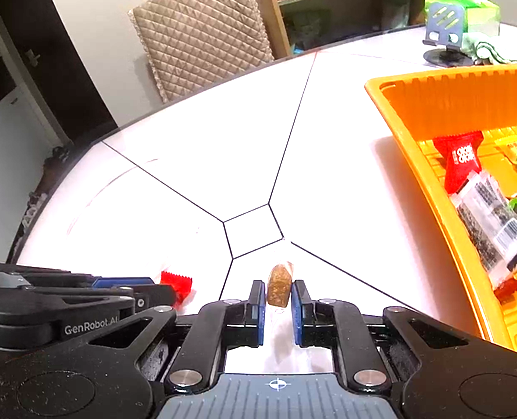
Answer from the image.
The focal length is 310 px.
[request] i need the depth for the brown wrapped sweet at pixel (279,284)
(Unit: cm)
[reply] 13.8 cm
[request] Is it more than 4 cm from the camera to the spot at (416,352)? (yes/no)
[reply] yes
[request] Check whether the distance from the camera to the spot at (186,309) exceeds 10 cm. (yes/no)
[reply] yes
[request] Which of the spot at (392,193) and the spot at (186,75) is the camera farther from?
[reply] the spot at (186,75)
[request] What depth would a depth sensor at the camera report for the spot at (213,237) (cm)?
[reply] 28.0 cm
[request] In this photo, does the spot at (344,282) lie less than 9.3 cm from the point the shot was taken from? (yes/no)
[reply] no
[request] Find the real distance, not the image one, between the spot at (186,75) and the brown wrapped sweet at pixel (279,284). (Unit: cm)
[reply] 107.1 cm
